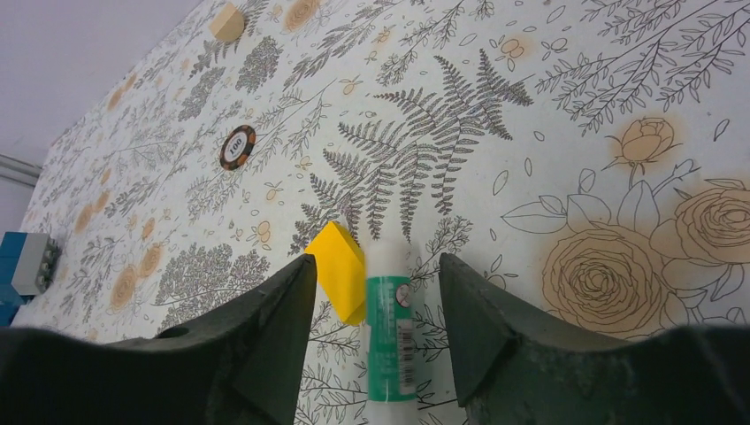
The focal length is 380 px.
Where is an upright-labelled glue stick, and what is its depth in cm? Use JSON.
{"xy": [392, 390], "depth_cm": 14.6}
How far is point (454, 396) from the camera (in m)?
0.150
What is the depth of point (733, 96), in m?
0.133
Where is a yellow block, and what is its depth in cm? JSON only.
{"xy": [340, 257], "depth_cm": 19.1}
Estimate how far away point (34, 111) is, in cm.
59.9
